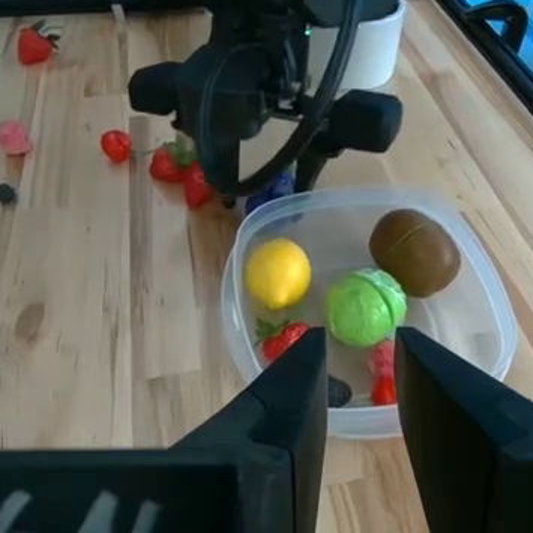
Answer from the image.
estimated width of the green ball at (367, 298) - 5 cm
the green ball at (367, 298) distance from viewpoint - 30 cm
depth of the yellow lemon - 31 cm
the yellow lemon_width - 4 cm
